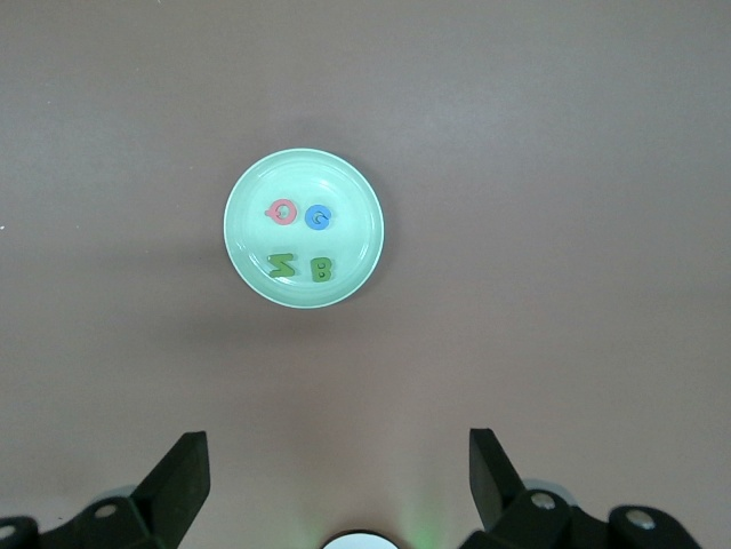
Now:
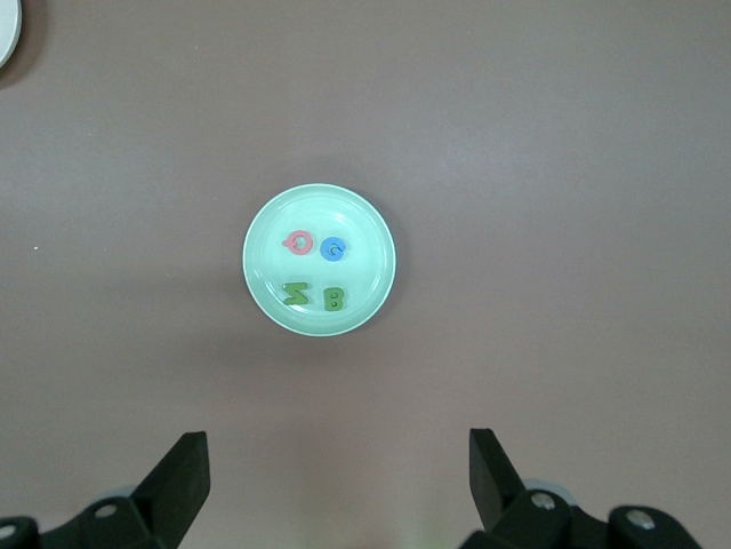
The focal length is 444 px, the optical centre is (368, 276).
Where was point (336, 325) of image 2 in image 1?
[324, 296]
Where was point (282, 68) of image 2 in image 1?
[255, 22]
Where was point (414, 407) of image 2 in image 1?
[407, 376]
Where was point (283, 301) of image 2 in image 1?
[269, 273]
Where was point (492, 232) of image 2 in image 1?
[483, 194]
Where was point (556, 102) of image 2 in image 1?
[548, 53]
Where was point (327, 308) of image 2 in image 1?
[314, 279]
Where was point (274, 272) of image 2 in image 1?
[258, 244]
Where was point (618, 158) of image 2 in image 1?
[613, 112]
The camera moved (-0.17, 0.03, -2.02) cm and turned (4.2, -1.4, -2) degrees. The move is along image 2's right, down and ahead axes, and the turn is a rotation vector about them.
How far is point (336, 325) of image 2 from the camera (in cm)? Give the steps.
In image 1: (324, 296)
Lens distortion: small
Without the rotation = (324, 296) rotated by (-4.2, 1.4, 2) degrees = (333, 327)
Parallax in x = 333 - 336 = -3 px, too small to triangulate
Depth ≈ 59.3 cm
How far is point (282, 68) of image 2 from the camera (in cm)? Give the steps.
In image 1: (255, 22)
Lens distortion: small
Without the rotation = (255, 22) rotated by (-4.2, 1.4, 2) degrees = (278, 61)
Parallax in y = 61 - 68 = -7 px, too small to triangulate
Depth ≈ 56.2 cm
